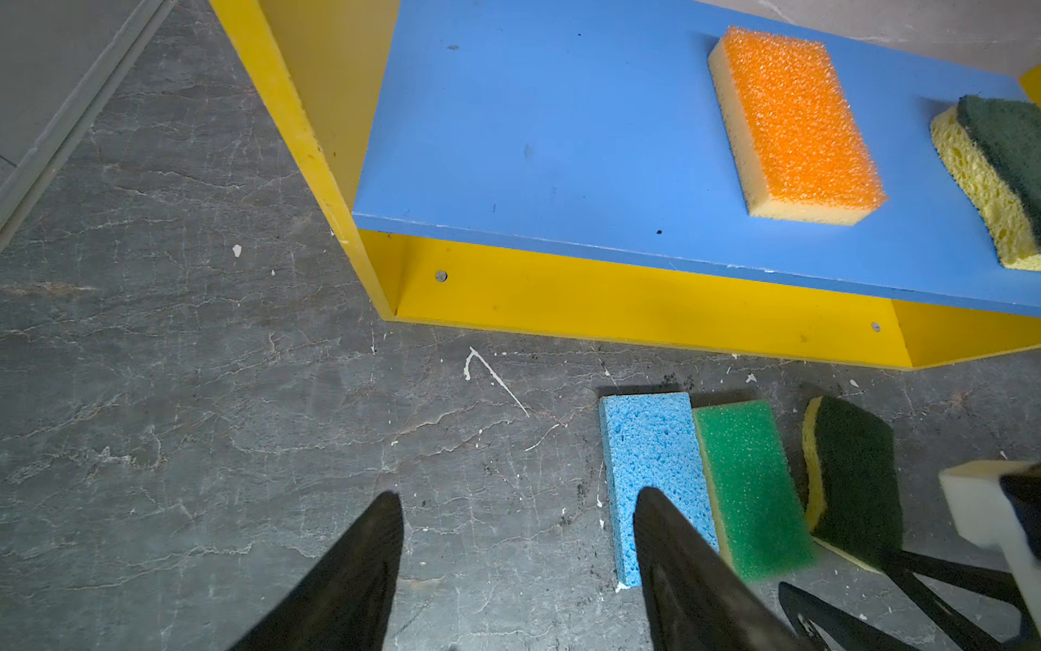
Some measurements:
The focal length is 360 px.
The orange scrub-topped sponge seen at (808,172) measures 7.4cm across.
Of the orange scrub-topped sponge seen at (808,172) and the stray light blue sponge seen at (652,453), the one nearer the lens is the orange scrub-topped sponge.
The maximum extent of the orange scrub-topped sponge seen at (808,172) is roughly 11.8cm.
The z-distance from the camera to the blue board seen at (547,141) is 19.6cm.
